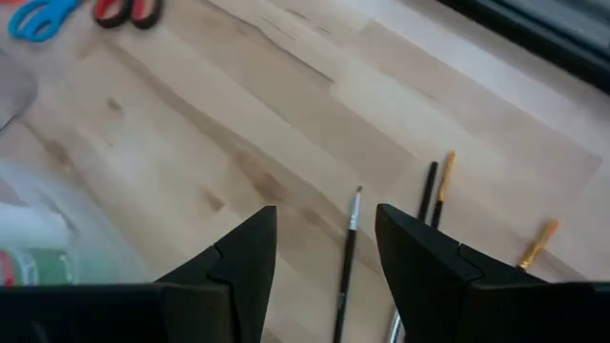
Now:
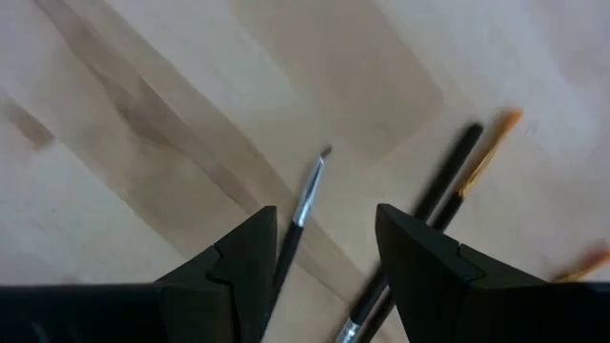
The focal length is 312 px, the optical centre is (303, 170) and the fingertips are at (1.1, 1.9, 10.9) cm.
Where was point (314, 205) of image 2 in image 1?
[358, 219]
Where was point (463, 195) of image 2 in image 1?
[442, 199]
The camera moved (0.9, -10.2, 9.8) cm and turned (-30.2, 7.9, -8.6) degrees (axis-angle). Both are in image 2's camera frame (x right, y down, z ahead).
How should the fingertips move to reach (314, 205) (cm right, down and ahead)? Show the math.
Same point in image 1: (358, 219)
Lens distortion: small
With the camera's turn undone = (358, 219) rotated by (30.2, -7.9, 8.6) degrees = (320, 54)
Parallax in y = 54 - 205 = -151 px
Pixels from centre = 54 - 170 = -116 px
Depth = (focal length * move down - pixels from centre * move ahead) / parallax = (312 * (-10.2) - (-116) * 9.8) / (-151) = (-3182.4 - (-1136.8)) / (-151) = -2045.6 / (-151) = 13.5 cm
Right of the camera = (x - centre x) * depth / focal length = (314 - 303) * 13.5 / 312 = 0.5 cm
Down from the camera = (y - centre y) * depth / focal length = (205 - 170) * 13.5 / 312 = 1.5 cm
From the fingertips = (right, down, depth) - fingertips = (0.5, 1.5, 13.5) - (1.1, 1.9, 10.9) = (-0.6, -0.4, 2.6) cm
Would closing now pinch that exact spot? no
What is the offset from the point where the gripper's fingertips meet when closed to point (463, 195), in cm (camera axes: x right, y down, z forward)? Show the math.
Same point in image 1: (442, 199)
Lens distortion: small
With the camera's turn undone = (442, 199) rotated by (30.2, -7.9, 8.6) degrees = (408, 48)
Parallax in y = 48 - 195 = -147 px
Pixels from centre = 48 - 170 = -122 px
Depth = (focal length * move down - pixels from centre * move ahead) / parallax = (312 * (-10.2) - (-122) * 9.8) / (-147) = (-3182.4 - (-1195.6)) / (-147) = -1986.8 / (-147) = 13.5 cm
Right of the camera = (x - centre x) * depth / focal length = (463 - 303) * 13.5 / 312 = 6.9 cm
Down from the camera = (y - centre y) * depth / focal length = (195 - 170) * 13.5 / 312 = 1.1 cm
From the fingertips = (right, down, depth) - fingertips = (6.9, 1.1, 13.5) - (1.1, 1.9, 10.9) = (5.8, -0.8, 2.6) cm
Would closing now pinch that exact spot? no
